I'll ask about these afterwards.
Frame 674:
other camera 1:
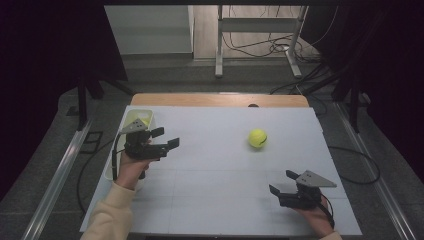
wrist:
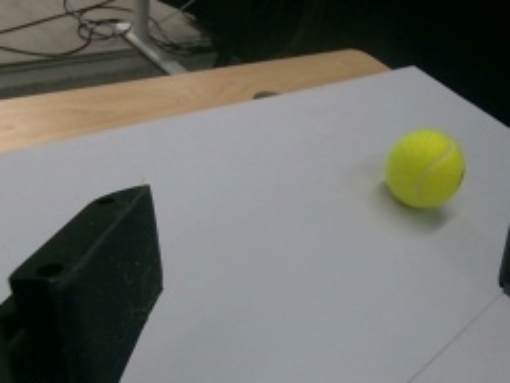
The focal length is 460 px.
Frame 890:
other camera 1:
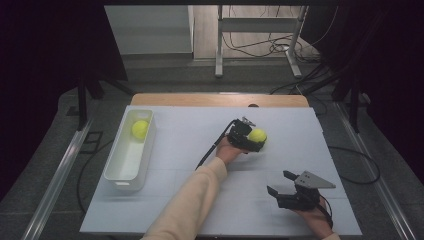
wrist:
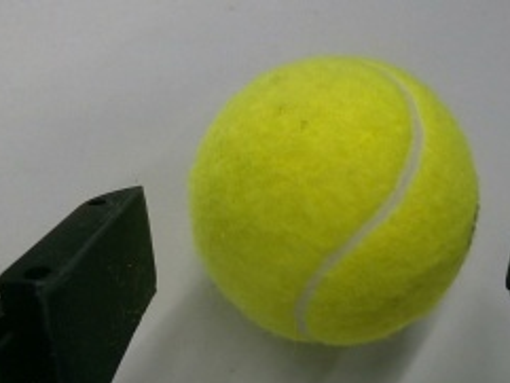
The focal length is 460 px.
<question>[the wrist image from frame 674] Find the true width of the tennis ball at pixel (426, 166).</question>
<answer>Roughly 65 mm.</answer>
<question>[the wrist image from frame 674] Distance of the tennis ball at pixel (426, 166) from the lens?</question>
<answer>367 mm, roughly.</answer>
